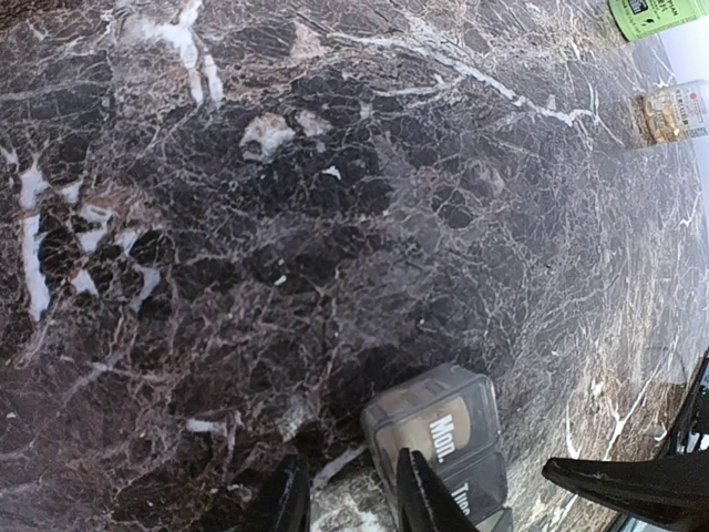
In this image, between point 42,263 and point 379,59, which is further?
point 379,59

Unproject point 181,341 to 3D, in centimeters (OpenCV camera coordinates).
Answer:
(-4.2, 1.9, 9.1)

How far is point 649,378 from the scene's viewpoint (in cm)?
23.8

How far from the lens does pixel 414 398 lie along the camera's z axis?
103 mm

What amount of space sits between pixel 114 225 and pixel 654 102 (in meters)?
0.394

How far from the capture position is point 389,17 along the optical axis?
12.2cm

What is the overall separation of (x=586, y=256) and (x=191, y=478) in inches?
8.09

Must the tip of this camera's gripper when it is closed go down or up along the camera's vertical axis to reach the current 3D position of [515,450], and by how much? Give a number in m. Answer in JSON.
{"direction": "down", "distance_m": 0.031}

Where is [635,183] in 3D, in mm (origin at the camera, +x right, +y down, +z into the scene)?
(217, -63, 222)

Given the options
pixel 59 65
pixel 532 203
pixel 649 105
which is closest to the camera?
pixel 59 65

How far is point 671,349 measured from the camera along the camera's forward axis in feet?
0.894

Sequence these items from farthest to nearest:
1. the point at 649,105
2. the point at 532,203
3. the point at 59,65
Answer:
the point at 649,105, the point at 532,203, the point at 59,65

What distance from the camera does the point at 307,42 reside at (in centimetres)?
10.7

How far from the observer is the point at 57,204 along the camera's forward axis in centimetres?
7.6

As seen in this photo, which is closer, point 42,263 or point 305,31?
point 42,263

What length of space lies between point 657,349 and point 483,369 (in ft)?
0.797

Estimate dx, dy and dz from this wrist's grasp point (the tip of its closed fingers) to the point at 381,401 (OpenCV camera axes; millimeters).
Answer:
(8, -16, 12)

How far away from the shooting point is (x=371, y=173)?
0.383ft

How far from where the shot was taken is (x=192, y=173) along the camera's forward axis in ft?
0.303

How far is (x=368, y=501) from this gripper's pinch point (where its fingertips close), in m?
0.035

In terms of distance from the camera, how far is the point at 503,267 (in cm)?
14.4

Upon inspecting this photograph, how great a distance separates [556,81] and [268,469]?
0.752ft

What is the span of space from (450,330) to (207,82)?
0.369ft

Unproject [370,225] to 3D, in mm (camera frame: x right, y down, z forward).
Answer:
(8, -13, 116)

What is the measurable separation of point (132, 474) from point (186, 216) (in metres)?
0.072

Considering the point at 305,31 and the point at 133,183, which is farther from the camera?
the point at 305,31

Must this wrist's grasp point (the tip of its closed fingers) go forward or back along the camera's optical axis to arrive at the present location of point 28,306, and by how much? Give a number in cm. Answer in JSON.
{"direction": "back", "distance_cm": 2.0}
